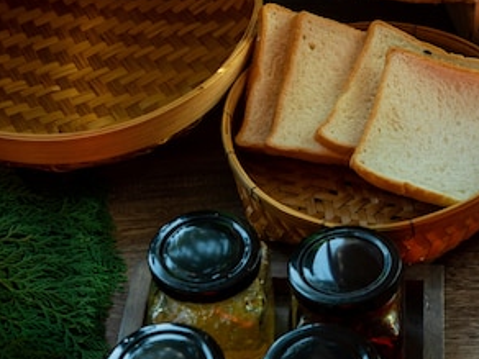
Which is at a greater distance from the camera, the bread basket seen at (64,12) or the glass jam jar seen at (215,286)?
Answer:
bread basket
